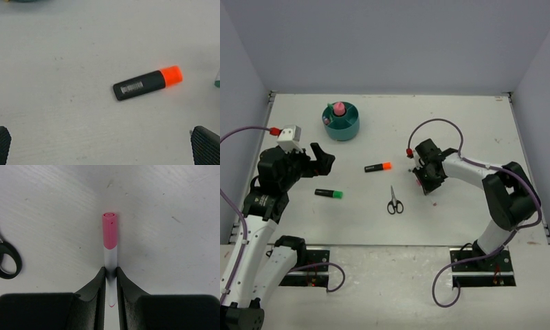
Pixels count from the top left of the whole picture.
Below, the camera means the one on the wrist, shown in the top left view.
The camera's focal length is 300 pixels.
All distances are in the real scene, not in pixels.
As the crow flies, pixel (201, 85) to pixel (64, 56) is 8.5 inches.
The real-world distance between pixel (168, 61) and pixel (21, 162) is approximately 10.1 inches.
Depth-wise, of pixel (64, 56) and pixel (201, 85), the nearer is pixel (64, 56).
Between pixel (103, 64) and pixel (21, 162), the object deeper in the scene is pixel (103, 64).
